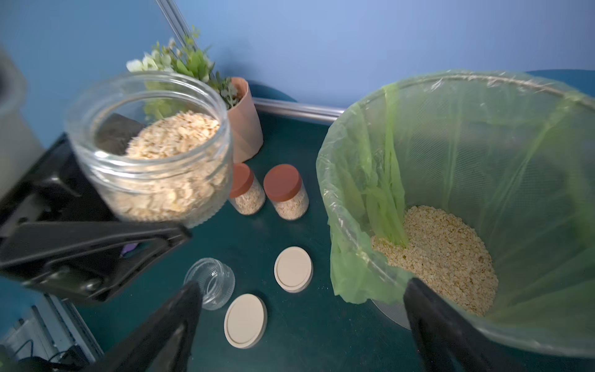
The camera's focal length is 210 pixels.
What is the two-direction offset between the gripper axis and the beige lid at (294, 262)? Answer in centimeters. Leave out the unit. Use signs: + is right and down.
(-1.0, 26.5)
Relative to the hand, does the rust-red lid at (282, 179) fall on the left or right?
left
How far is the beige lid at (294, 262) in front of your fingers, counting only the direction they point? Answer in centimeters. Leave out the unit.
25.3
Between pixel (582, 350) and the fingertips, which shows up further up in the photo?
the fingertips
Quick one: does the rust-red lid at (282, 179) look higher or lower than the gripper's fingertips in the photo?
higher
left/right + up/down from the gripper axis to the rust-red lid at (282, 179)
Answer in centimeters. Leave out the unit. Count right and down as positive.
(-3.8, 12.3)
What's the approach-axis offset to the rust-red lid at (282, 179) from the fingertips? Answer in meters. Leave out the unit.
0.337
